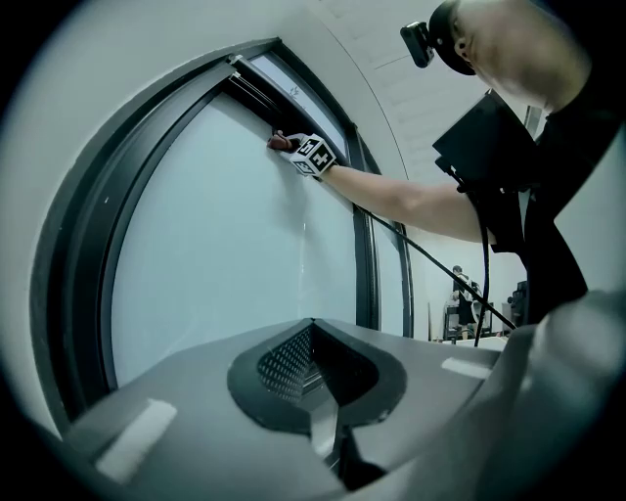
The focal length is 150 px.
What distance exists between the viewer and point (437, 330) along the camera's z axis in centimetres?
219.6

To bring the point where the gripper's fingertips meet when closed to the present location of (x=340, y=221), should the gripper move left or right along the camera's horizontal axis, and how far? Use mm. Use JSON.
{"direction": "right", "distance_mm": 125}

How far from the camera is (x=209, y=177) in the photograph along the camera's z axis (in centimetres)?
26.9

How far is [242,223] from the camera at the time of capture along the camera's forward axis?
0.32m

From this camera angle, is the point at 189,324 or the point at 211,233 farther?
the point at 211,233

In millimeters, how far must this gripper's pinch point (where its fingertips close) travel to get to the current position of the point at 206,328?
258

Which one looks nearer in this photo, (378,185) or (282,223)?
(378,185)

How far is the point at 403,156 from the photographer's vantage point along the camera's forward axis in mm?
1524

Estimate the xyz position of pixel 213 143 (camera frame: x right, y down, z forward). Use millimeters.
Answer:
(-244, -258, 276)

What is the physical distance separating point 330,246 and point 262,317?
14.49 inches

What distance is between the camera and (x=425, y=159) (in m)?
1.53

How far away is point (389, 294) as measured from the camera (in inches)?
49.24

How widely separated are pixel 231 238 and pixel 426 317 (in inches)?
136.21

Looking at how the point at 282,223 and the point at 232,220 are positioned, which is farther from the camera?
the point at 282,223

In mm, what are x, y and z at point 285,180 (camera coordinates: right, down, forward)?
(-92, -222, 453)

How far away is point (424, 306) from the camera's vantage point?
8.001ft

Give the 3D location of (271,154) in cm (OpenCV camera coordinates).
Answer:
(-13.6, -30.6, 42.2)

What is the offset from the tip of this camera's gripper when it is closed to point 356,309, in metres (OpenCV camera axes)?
(0.202, 0.246, 0.564)

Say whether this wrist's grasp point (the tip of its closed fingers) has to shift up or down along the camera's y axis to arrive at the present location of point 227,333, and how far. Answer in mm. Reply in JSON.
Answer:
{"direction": "down", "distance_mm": 119}

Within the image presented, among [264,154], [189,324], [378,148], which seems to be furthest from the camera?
[378,148]

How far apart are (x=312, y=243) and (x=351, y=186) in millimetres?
228

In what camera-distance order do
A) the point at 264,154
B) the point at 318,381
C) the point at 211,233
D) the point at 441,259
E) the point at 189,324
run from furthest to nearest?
the point at 441,259, the point at 264,154, the point at 318,381, the point at 211,233, the point at 189,324

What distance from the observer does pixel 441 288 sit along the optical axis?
2.45m

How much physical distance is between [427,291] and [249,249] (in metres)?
3.48

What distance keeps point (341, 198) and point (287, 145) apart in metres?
0.44

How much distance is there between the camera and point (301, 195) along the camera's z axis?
0.50 meters

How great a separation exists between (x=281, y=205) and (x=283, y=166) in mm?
152
